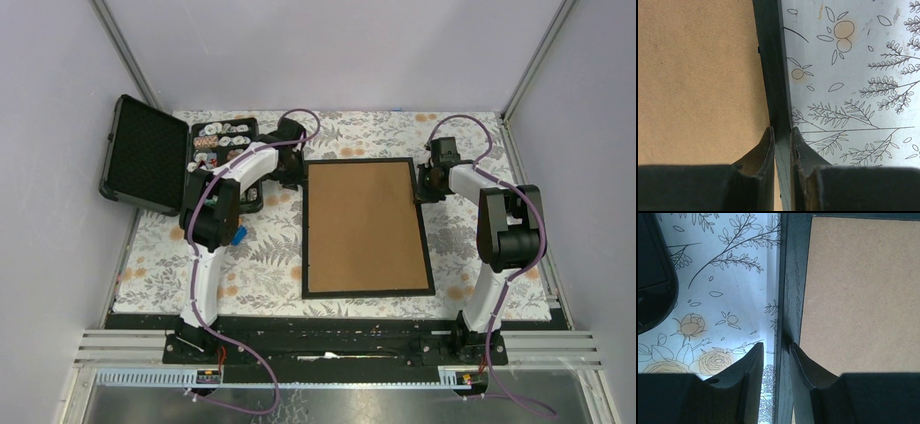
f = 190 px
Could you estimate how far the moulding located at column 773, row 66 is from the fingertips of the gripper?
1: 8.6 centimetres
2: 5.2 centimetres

2

